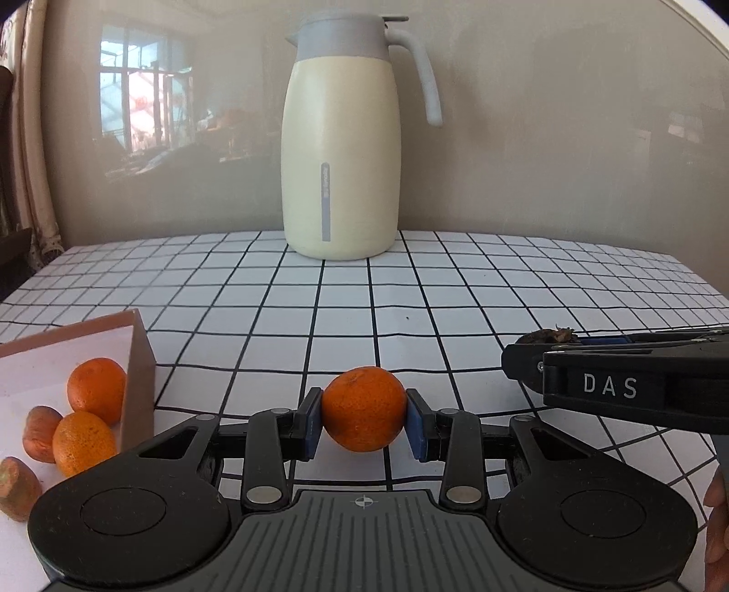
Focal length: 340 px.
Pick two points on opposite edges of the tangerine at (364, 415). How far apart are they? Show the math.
True span: about 3.6 cm
Edge pixels: (364, 366), (364, 452)
Span in pixels = 452 - 366 = 86 px
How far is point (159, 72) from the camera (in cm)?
34.1
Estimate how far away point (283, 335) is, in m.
0.252
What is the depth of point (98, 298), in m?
0.292
